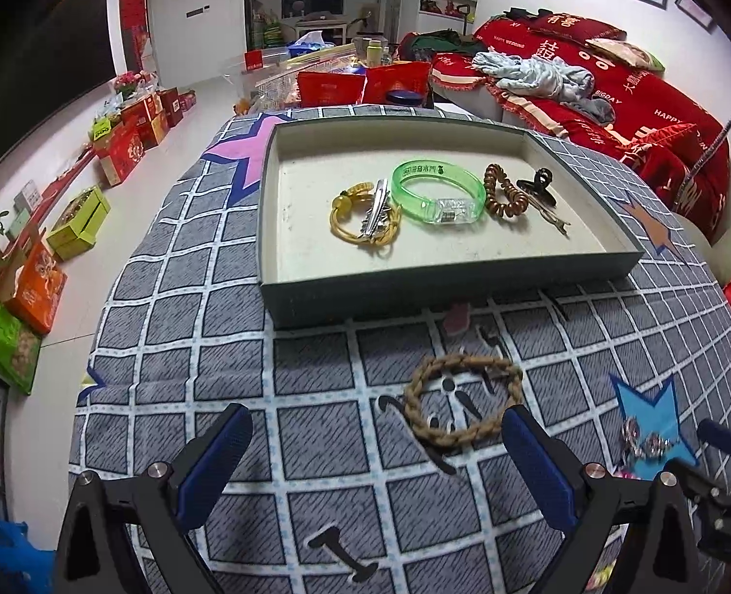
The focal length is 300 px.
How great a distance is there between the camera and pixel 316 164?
0.844 ft

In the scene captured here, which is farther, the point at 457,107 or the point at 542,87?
the point at 457,107

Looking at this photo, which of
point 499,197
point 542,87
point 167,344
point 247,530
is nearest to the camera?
point 247,530

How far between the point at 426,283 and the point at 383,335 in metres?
0.035

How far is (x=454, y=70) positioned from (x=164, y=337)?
2224mm

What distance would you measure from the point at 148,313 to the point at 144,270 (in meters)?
0.046

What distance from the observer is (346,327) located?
0.156 metres

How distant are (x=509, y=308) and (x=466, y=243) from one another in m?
0.055

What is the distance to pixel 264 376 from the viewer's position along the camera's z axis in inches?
5.38

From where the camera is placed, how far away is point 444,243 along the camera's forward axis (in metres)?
0.195

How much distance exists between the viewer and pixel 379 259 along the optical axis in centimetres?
18.4

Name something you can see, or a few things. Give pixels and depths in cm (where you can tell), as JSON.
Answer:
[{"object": "brown braided bracelet", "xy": [465, 402]}, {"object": "brown coil tie", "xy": [507, 197]}, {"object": "silver clip", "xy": [370, 220], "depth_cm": 19.3}, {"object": "shallow tray", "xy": [450, 288], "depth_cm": 15.3}, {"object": "green bangle", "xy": [439, 191]}, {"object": "red sofa", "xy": [639, 108]}]

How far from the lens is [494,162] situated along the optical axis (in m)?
0.285

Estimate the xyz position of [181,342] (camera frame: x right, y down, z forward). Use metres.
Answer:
(-0.105, 0.024, 0.146)

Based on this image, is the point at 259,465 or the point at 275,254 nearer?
the point at 259,465

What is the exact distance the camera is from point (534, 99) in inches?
41.49

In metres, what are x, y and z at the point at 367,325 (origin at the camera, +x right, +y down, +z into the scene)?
(0.001, 0.015, 0.157)

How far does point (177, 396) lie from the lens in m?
0.126
